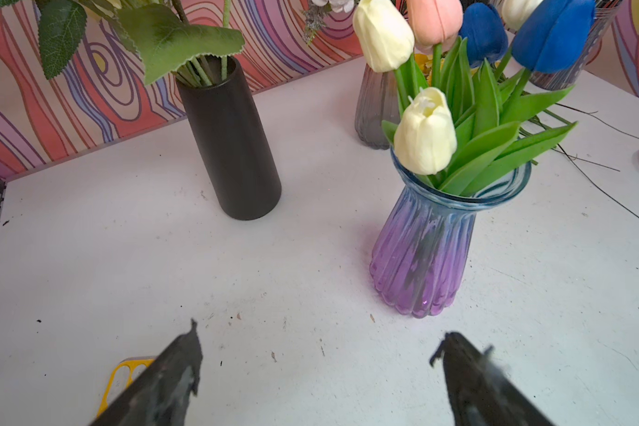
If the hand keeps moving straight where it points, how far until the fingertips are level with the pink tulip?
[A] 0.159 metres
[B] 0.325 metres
A
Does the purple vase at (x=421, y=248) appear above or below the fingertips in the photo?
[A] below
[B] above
B
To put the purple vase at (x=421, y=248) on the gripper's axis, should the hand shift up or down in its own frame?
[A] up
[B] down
B
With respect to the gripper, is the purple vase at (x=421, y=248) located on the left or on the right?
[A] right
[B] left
A
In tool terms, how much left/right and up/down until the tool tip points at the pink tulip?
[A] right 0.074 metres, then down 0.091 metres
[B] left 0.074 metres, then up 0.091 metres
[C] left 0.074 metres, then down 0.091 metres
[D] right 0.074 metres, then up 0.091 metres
D
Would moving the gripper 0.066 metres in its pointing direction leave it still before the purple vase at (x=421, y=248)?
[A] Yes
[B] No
A
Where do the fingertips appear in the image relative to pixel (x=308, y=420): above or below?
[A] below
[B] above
B
